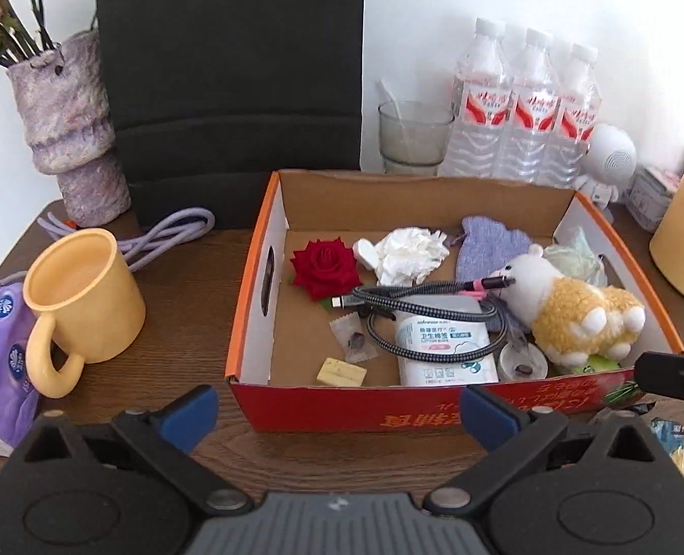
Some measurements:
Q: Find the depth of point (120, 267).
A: 10.4 inches
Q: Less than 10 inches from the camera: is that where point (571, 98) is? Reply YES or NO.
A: NO
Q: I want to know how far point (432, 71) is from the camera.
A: 15.4 inches
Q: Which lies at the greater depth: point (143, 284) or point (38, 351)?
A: point (143, 284)
